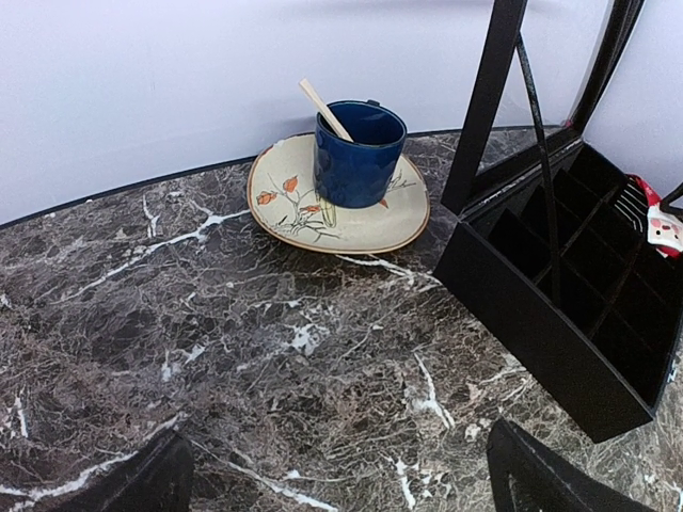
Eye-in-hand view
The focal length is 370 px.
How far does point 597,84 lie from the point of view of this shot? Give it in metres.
About 0.385 metres.
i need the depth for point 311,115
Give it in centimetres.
About 45.0 centimetres.
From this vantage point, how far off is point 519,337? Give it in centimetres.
About 29.1 centimetres.
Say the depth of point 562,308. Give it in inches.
About 12.2 inches.
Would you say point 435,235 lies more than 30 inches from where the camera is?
No.
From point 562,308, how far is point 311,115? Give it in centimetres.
About 37.2 centimetres.
